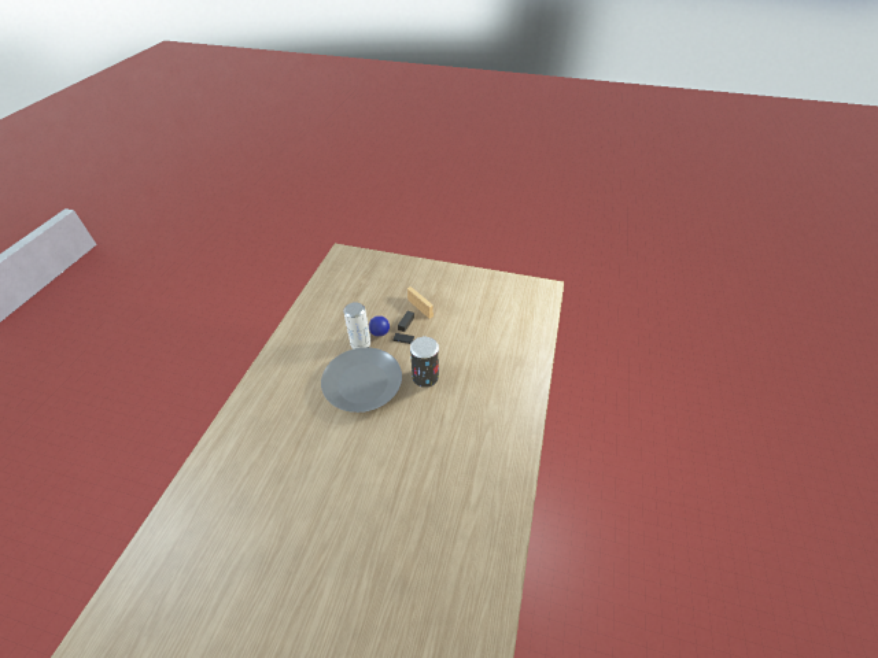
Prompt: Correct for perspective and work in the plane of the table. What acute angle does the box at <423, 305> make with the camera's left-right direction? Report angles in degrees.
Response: About 50°

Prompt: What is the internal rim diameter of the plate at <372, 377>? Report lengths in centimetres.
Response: About 19.5 centimeters

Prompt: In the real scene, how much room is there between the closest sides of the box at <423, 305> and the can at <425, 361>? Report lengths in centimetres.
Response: About 17.2 centimeters

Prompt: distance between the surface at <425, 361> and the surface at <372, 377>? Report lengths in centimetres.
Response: About 17.5 centimeters

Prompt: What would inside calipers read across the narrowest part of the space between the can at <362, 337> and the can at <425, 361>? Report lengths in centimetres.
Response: About 14.8 centimeters

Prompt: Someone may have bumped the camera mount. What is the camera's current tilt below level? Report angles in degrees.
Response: About 47°

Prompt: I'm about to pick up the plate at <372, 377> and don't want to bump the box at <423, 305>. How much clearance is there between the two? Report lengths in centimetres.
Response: About 17.7 centimeters

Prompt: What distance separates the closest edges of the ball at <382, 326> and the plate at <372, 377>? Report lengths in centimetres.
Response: About 4.4 centimeters

